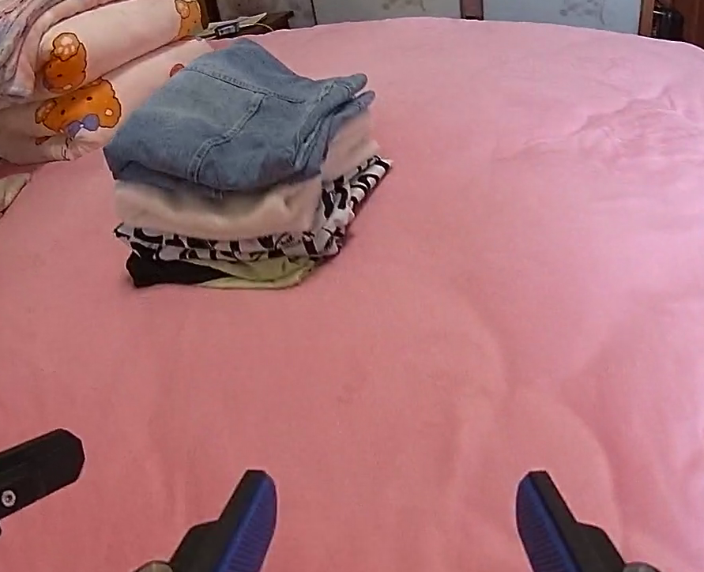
From the viewpoint of this photo, the spot at (365, 417) is 376 millimetres away.
Measured from the camera, the spot at (339, 570) is 289 millimetres away.
Between the spot at (220, 135) and the spot at (92, 463), the one lying at greater depth is the spot at (220, 135).
A straight line from the spot at (220, 135) to the spot at (339, 570) would be 448 millimetres long.
